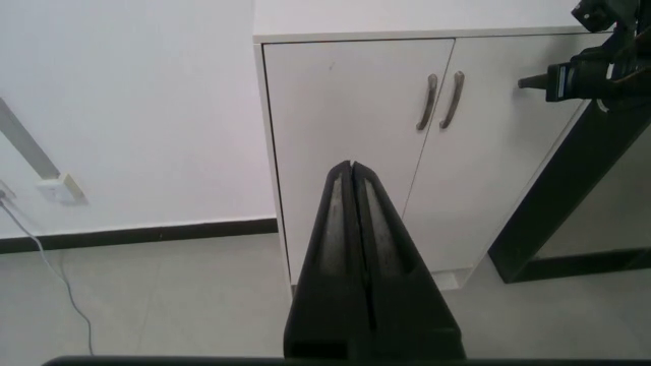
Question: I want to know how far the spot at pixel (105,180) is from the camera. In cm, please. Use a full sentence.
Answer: The spot at pixel (105,180) has a depth from the camera of 95.8 cm.

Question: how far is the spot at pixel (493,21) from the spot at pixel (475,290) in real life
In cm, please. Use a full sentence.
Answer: The actual distance between the spot at pixel (475,290) and the spot at pixel (493,21) is close to 92.2 cm.

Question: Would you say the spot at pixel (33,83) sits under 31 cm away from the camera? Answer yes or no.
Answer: No.

